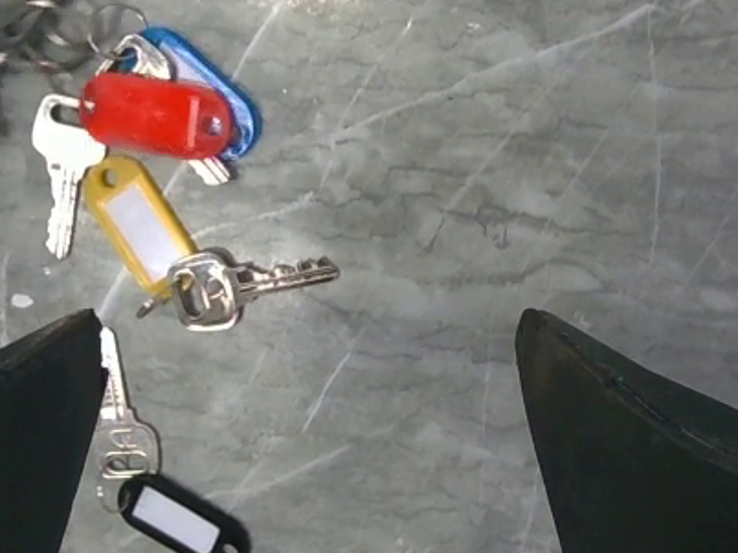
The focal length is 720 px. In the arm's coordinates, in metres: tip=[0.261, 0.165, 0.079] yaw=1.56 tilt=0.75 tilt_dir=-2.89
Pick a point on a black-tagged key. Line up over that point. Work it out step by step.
Black-tagged key: at (158, 507)
Spot straight below the gripper: (372, 264)
Gap right in the image ≈ -0.073 m
Gap up in the image ≈ -0.087 m
Image right, in the arm's axes = (cos(yaw), sin(yaw)) = (cos(1.56), sin(1.56)) = (0.011, 1.000)
Image up, in the arm's axes = (-sin(yaw), cos(yaw)) = (-1.000, 0.011)
Move = gap right · image right + gap up · image up = -0.073 · (0.011, 1.000) + (-0.087) · (-1.000, 0.011) = (0.086, -0.074) m
Goal = tip + move = (0.261, 0.165) + (0.086, -0.074) = (0.347, 0.091) m
Length of the move = √(0.086² + (-0.074)²) = 0.113 m
Already lined up (within 0.02 m)? 0.113 ≥ 0.02, so no
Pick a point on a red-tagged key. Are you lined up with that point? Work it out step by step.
Red-tagged key: at (133, 112)
Spot straight below the gripper: (372, 264)
Gap right in the image ≈ -0.070 m
Gap up in the image ≈ 0.045 m
Image right, in the arm's axes = (cos(yaw), sin(yaw)) = (cos(1.56), sin(1.56)) = (0.011, 1.000)
Image up, in the arm's axes = (-sin(yaw), cos(yaw)) = (-1.000, 0.011)
Move = gap right · image right + gap up · image up = -0.070 · (0.011, 1.000) + 0.045 · (-1.000, 0.011) = (-0.046, -0.070) m
Goal = tip + move = (0.261, 0.165) + (-0.046, -0.070) = (0.215, 0.095) m
Length of the move = √((-0.046)² + (-0.070)²) = 0.084 m
Lined up (within 0.02 m)? 0.084 ≥ 0.02, so no
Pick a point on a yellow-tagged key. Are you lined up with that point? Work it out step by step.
Yellow-tagged key: at (125, 201)
Spot straight below the gripper: (372, 264)
Gap right in the image ≈ -0.078 m
Gap up in the image ≈ 0.018 m
Image right, in the arm's axes = (cos(yaw), sin(yaw)) = (cos(1.56), sin(1.56)) = (0.011, 1.000)
Image up, in the arm's axes = (-sin(yaw), cos(yaw)) = (-1.000, 0.011)
Move = gap right · image right + gap up · image up = -0.078 · (0.011, 1.000) + 0.018 · (-1.000, 0.011) = (-0.019, -0.078) m
Goal = tip + move = (0.261, 0.165) + (-0.019, -0.078) = (0.242, 0.087) m
Length of the move = √((-0.019)² + (-0.078)²) = 0.080 m
Lined up (within 0.02 m)? 0.080 ≥ 0.02, so no
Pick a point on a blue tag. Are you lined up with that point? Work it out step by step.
Blue tag: at (191, 67)
Spot straight below the gripper: (372, 264)
Gap right in the image ≈ -0.055 m
Gap up in the image ≈ 0.058 m
Image right, in the arm's axes = (cos(yaw), sin(yaw)) = (cos(1.56), sin(1.56)) = (0.011, 1.000)
Image up, in the arm's axes = (-sin(yaw), cos(yaw)) = (-1.000, 0.011)
Move = gap right · image right + gap up · image up = -0.055 · (0.011, 1.000) + 0.058 · (-1.000, 0.011) = (-0.059, -0.054) m
Goal = tip + move = (0.261, 0.165) + (-0.059, -0.054) = (0.202, 0.111) m
Length of the move = √((-0.059)² + (-0.054)²) = 0.080 m
Lined up (within 0.02 m)? 0.080 ≥ 0.02, so no
